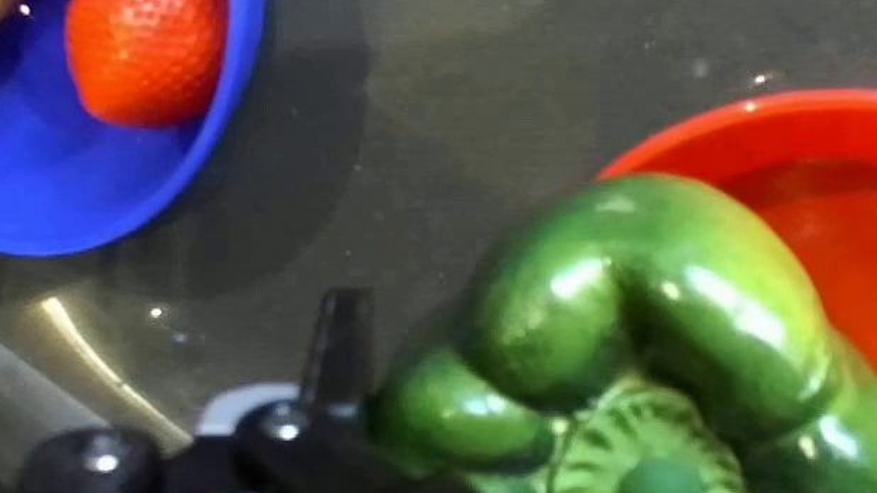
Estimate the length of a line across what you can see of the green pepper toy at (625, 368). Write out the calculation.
Physical span ≈ 6.5 cm
Edges: (392, 374), (866, 363)
Span in pixels = sqrt((866 - 392)^2 + (374 - 363)^2) = 474 px
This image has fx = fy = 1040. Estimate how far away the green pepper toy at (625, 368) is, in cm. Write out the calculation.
Depth = focal length * physical span / span in pixels = 1040 * 6.5 / 474 = 14.3 cm
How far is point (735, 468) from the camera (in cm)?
13.7
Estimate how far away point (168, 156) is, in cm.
27.0
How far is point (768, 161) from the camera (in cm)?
22.7
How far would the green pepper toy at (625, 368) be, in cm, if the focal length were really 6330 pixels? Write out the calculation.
Depth = focal length * physical span / span in pixels = 6330 * 6.5 / 474 = 86.8 cm
